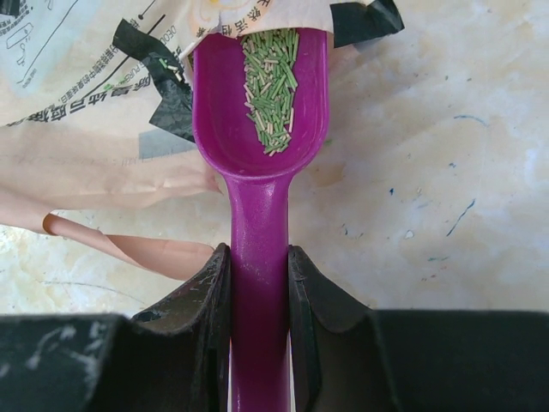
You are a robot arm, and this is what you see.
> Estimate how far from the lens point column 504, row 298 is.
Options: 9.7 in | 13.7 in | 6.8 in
6.8 in
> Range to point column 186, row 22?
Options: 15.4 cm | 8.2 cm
15.4 cm
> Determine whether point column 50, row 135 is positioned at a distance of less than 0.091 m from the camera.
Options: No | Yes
No
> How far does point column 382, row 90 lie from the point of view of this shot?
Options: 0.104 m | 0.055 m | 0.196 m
0.196 m
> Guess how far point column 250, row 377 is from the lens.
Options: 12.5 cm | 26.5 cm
12.5 cm
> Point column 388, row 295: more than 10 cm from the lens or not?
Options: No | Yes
Yes
